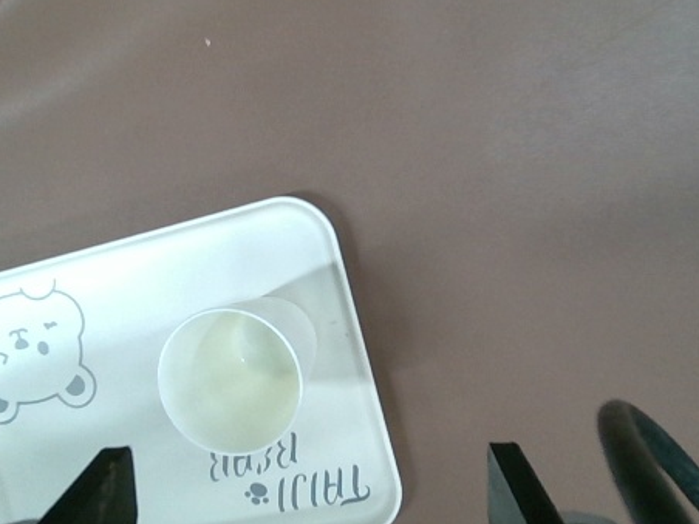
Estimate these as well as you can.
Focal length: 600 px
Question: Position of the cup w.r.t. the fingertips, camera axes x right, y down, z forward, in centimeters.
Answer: [-6.3, 2.2, 21.5]

